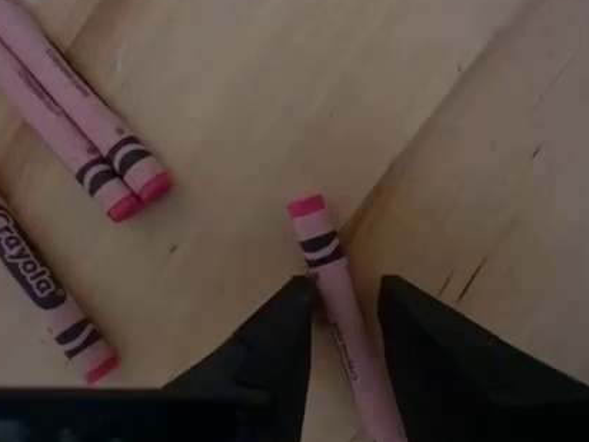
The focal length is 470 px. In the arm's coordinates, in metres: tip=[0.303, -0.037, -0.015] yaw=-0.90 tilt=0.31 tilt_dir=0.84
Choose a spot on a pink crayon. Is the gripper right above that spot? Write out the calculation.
Pink crayon: at (319, 241)
Spot straight below the gripper: (350, 299)
Gap right in the picture ≈ -0.007 m
Gap up in the picture ≈ 0.014 m
Picture right, in the arm's axes = (cos(yaw), sin(yaw)) = (cos(-0.90), sin(-0.90)) = (0.622, -0.783)
Picture up, in the arm's axes = (-sin(yaw), cos(yaw)) = (0.783, 0.622)
Move = gap right × picture right + gap up × picture up = -0.007 × (0.622, -0.783) + 0.014 × (0.783, 0.622) = (0.007, 0.014) m
Target = tip + move = (0.303, -0.037) + (0.007, 0.014) = (0.310, -0.023) m
Length of the move = √(0.007² + 0.014²) = 0.016 m
Lined up (within 0.02 m)? 0.016 < 0.02, so yes
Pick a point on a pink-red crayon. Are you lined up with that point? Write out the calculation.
Pink-red crayon: at (73, 149)
Spot straight below the gripper: (350, 299)
Gap right in the picture ≈ -0.059 m
Gap up in the picture ≈ 0.034 m
Picture right, in the arm's axes = (cos(yaw), sin(yaw)) = (cos(-0.90), sin(-0.90)) = (0.622, -0.783)
Picture up, in the arm's axes = (-sin(yaw), cos(yaw)) = (0.783, 0.622)
Move = gap right × picture right + gap up × picture up = -0.059 × (0.622, -0.783) + 0.034 × (0.783, 0.622) = (-0.010, 0.067) m
Target = tip + move = (0.303, -0.037) + (-0.010, 0.067) = (0.293, 0.030) m
Length of the move = √((-0.010)² + 0.067²) = 0.068 m
Lined up (within 0.02 m)? 0.068 ≥ 0.02, so no
